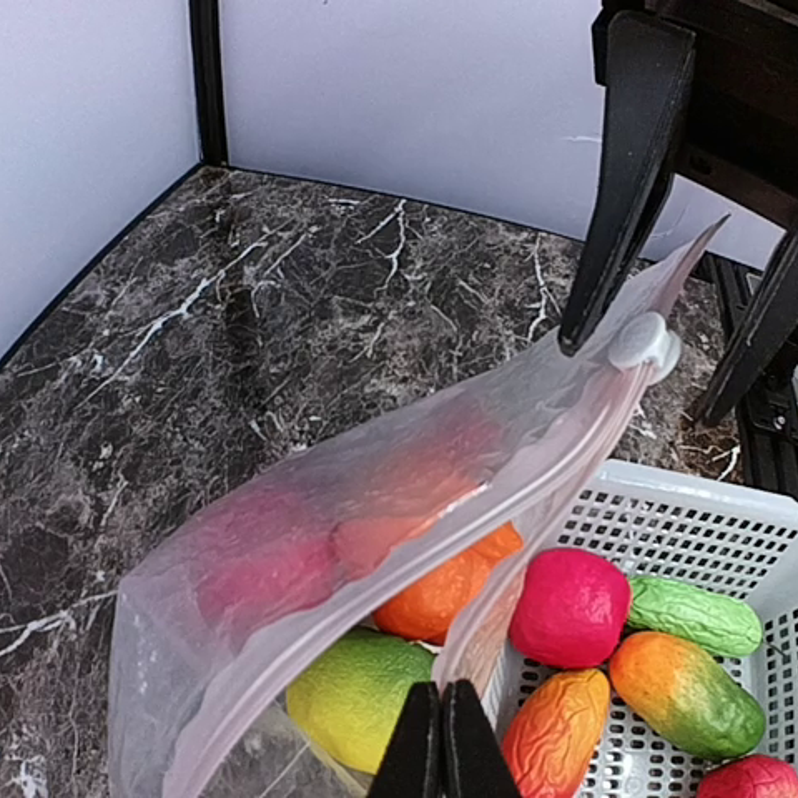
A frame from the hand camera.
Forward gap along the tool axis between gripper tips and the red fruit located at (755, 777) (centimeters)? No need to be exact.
7 centimeters.

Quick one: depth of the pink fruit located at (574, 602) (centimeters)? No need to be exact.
30 centimeters.

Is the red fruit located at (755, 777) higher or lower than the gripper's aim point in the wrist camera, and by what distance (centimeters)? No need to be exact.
Down by 21 centimeters.

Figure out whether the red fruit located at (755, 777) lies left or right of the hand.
Right.

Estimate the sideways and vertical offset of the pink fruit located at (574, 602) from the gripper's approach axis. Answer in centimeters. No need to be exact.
Right by 8 centimeters, down by 14 centimeters.

